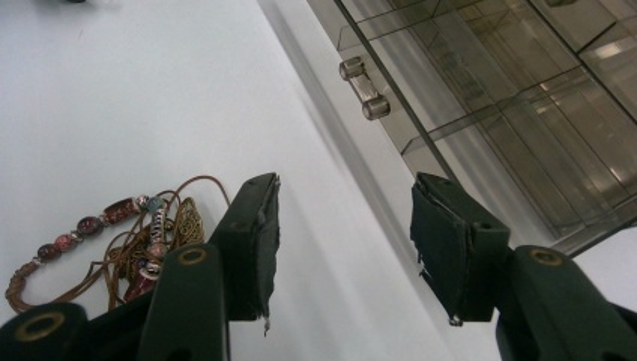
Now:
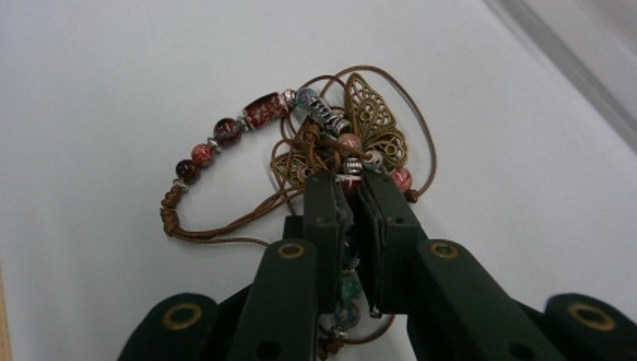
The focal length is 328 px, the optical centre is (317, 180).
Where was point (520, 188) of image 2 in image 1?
[306, 276]
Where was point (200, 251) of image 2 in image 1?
hidden
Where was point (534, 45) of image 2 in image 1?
[343, 163]
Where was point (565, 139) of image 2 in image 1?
[348, 238]
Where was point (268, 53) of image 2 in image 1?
[137, 158]
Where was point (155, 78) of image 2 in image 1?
[40, 174]
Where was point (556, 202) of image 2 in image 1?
[329, 287]
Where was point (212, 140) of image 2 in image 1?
[73, 233]
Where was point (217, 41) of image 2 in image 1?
[97, 145]
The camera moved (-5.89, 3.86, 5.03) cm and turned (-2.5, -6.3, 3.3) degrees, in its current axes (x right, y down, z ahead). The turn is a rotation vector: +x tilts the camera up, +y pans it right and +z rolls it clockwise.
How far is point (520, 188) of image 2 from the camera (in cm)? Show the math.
Match in image 1: (306, 276)
Lens distortion: small
Corrected for the turn = (306, 276) rotated by (2.5, 6.3, -3.3) degrees = (347, 260)
Shift in x = 347 - 520 = -173 px
Pixels from centre = 347 - 317 = 30 px
Depth = (focal length · move right - pixels from centre · move ahead) / shift = (328 · (-5.89) - 30 · 5.03) / (-173) = (-1931.92 - 150.9) / (-173) = -2082.82 / (-173) = 12.0 cm
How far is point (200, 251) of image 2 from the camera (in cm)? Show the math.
Match in image 1: hidden, so can't triangulate
Depth ≈ 11.0 cm
